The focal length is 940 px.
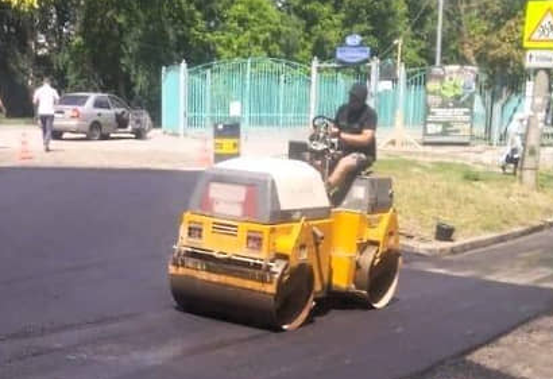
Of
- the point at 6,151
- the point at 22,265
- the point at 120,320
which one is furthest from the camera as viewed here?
the point at 6,151

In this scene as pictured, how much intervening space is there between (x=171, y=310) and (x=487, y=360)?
8.97 feet

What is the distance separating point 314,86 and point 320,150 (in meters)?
21.5

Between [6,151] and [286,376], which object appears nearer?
[286,376]

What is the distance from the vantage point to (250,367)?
6.86m

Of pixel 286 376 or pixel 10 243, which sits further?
pixel 10 243

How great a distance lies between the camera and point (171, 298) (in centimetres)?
884

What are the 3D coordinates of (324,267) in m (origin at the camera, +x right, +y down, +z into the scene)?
(0.42, 0.69, 8.38)

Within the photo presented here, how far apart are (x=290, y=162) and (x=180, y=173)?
11.3 m

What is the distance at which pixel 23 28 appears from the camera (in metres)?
43.7

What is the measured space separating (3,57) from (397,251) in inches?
1558

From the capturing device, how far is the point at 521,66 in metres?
32.4

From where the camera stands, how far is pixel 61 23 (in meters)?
43.8

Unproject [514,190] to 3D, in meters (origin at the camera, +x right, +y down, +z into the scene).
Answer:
(4.51, 0.04, 18.39)

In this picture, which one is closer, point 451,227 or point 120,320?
point 120,320

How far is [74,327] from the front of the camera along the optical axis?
25.0 ft

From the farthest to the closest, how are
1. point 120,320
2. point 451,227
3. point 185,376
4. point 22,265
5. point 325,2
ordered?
point 325,2 > point 451,227 > point 22,265 > point 120,320 > point 185,376

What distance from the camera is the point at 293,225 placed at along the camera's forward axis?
25.5 feet

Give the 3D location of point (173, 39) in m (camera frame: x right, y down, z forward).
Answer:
(-4.81, -6.97, 43.99)

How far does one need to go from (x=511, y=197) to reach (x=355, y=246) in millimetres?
9749

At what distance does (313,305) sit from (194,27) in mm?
38069

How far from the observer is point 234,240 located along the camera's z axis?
7.65 metres

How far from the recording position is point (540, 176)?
2207 centimetres
